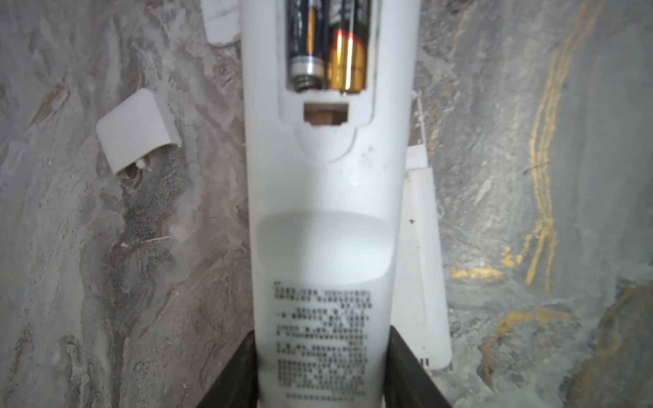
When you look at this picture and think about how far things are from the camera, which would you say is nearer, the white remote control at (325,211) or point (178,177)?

the white remote control at (325,211)

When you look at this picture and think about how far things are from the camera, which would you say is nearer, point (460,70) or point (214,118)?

point (460,70)

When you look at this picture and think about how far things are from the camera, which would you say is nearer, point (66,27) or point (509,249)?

point (509,249)

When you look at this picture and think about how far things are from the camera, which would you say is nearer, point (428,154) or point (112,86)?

point (428,154)

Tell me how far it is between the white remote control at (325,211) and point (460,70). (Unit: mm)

97 millimeters

